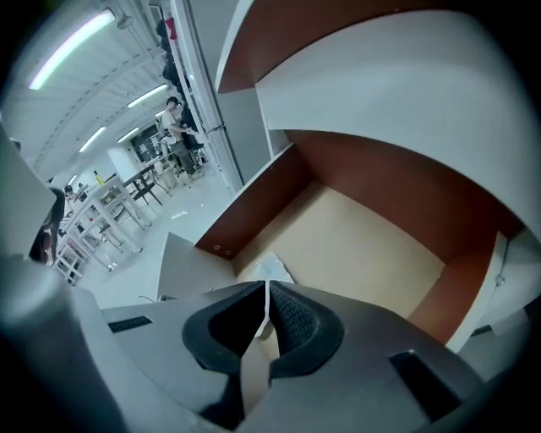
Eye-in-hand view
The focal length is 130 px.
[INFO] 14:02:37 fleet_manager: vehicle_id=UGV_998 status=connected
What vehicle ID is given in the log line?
The vehicle ID in the log line is UGV_998.
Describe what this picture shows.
A robot gripper's wrist camera looks into an open drawer with reddish-brown sides and a light tan bottom, with a bright room containing tables, chairs and a person in the background.
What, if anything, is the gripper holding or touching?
Seemingly a small pale, thin item
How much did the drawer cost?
Can't tell from the photo
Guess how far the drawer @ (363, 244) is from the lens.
159 millimeters.
